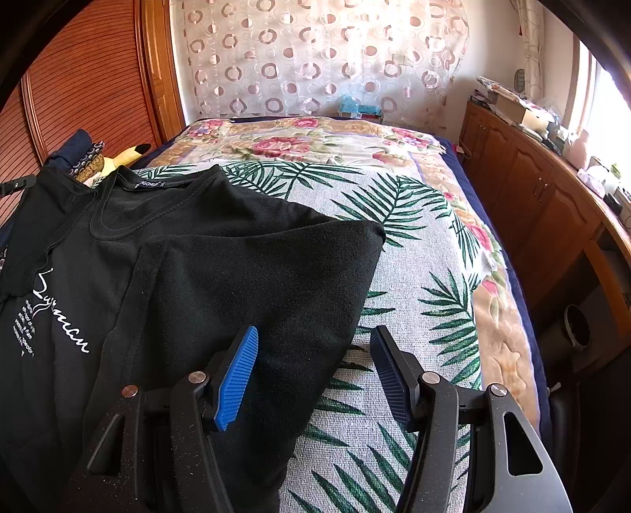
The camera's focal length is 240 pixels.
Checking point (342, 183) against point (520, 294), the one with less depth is point (342, 183).
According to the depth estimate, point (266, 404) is 109 millimeters from the camera.
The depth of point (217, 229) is 184 millimeters.
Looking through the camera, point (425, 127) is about 1520 millimeters away.
